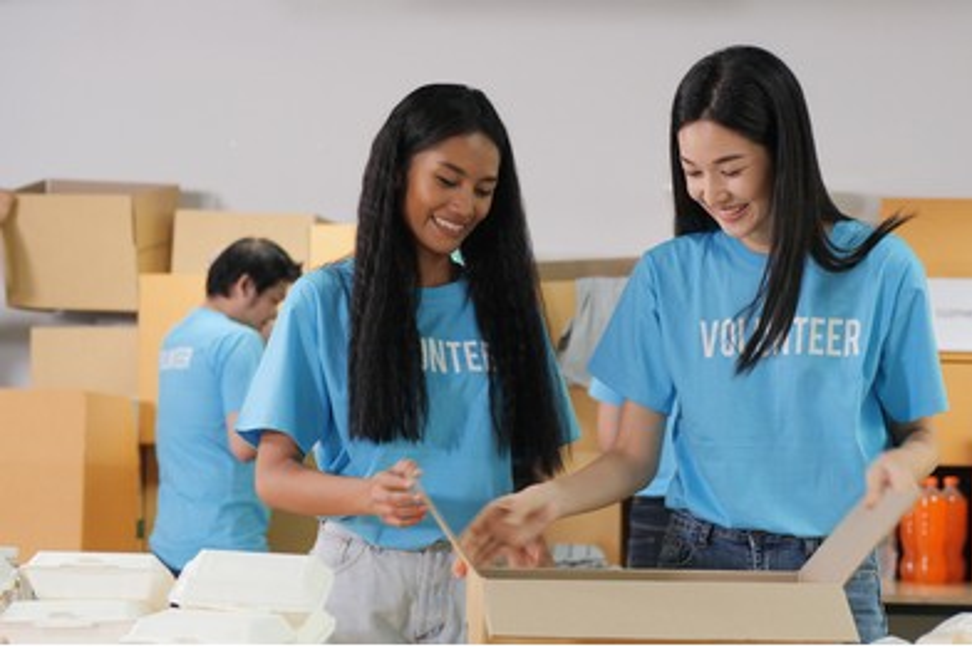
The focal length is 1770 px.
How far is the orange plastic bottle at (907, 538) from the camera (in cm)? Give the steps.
Opposite edges: (908, 504), (909, 584)
True size ~ 20.6 cm
Size in pixels = sqrt((909 - 908)**2 + (584 - 504)**2) = 80 px
Distance = focal length * true size / size in pixels = 1770 * 20.6 / 80 = 455.8 cm
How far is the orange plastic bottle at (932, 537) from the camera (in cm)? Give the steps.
Opposite edges: (931, 476), (930, 585)
True size ~ 28.0 cm
Size in pixels = sqrt((931 - 930)**2 + (585 - 476)**2) = 109 px
Distance = focal length * true size / size in pixels = 1770 * 28.0 / 109 = 454.7 cm
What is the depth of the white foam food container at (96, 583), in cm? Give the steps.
Opposite edges: (20, 569), (174, 581)
True size ~ 14.4 cm
Size in pixels = sqrt((174 - 20)**2 + (581 - 569)**2) = 154 px
Distance = focal length * true size / size in pixels = 1770 * 14.4 / 154 = 165.5 cm
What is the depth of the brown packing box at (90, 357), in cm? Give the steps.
Opposite edges: (29, 361), (138, 361)
True size ~ 29.2 cm
Size in pixels = 138 - 29 = 109 px
Distance = focal length * true size / size in pixels = 1770 * 29.2 / 109 = 474.2 cm
